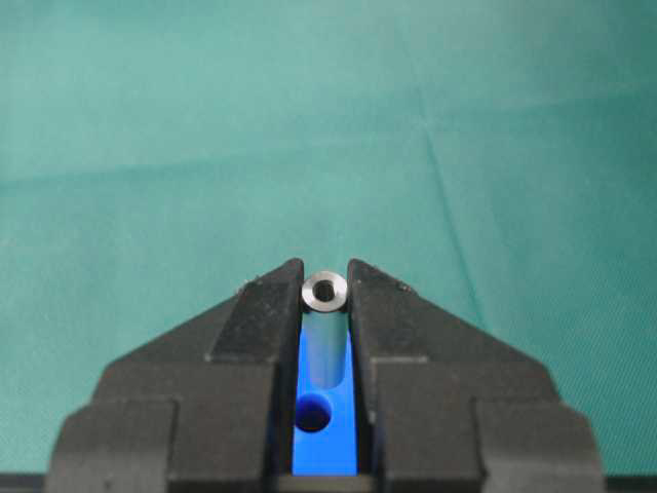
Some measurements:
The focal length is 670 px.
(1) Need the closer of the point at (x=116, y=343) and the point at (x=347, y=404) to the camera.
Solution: Going with the point at (x=347, y=404).
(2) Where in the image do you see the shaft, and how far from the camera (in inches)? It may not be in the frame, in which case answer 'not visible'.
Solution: (x=327, y=292), 5.9 in
